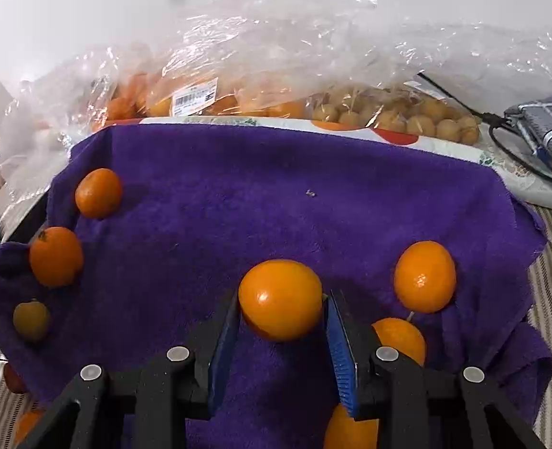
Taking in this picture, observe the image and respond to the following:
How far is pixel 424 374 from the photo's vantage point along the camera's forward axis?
0.228 feet

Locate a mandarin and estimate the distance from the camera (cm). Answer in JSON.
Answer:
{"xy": [281, 297], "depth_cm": 10.4}

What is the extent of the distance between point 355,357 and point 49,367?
0.558 ft

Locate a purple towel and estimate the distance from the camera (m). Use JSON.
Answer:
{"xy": [276, 204], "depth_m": 0.190}

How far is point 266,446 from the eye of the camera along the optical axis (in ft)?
0.32

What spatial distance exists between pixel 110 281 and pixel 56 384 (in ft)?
0.25

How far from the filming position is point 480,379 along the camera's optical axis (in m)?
0.06

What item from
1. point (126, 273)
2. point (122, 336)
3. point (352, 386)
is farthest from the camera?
point (126, 273)

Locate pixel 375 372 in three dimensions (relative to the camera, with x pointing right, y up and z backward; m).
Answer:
(0.028, -0.042, -0.072)

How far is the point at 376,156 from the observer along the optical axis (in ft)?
0.56

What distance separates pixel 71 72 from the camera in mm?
287

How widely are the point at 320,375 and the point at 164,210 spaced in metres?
0.15

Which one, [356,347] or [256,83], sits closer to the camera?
[356,347]

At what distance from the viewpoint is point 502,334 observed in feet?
0.29

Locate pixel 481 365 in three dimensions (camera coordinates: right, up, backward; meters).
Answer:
(0.086, -0.059, -0.091)

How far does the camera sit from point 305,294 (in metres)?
0.11

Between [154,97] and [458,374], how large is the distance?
1.078ft

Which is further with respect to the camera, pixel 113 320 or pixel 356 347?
pixel 113 320

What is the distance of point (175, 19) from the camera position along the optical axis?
0.942 feet
